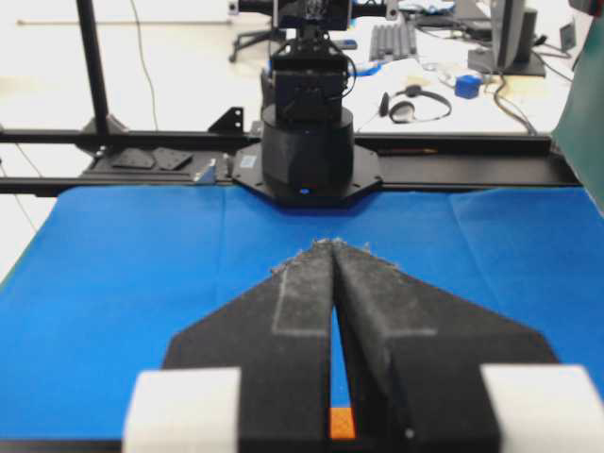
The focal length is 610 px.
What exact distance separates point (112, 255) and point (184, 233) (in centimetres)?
8.2

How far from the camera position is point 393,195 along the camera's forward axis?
77.3 cm

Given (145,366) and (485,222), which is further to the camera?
(485,222)

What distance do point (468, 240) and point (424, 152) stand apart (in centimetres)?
22.6

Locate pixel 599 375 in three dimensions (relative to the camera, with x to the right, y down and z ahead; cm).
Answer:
(25.0, 11.6, 50.8)

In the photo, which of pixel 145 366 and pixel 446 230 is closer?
pixel 145 366

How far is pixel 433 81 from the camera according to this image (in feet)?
4.015

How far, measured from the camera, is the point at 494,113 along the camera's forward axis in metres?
1.075

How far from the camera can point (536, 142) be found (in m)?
0.863

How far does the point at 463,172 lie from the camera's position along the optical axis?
822 millimetres

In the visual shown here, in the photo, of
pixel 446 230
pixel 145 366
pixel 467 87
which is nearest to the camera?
pixel 145 366

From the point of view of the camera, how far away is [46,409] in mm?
471

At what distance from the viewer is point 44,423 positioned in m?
0.459

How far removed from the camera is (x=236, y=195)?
0.768m

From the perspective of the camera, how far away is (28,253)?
661 mm

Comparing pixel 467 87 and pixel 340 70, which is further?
pixel 467 87

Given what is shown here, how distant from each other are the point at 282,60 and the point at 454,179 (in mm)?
293

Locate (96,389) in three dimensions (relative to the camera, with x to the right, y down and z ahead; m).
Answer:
(-0.160, 0.123, 0.488)

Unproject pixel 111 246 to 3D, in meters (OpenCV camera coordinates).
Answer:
(-0.203, 0.012, 0.668)

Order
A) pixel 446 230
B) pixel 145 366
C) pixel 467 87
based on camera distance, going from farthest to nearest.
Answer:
pixel 467 87 > pixel 446 230 > pixel 145 366

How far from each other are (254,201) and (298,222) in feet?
0.238

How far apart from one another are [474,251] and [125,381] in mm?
386

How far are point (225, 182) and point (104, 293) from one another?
25.6 centimetres
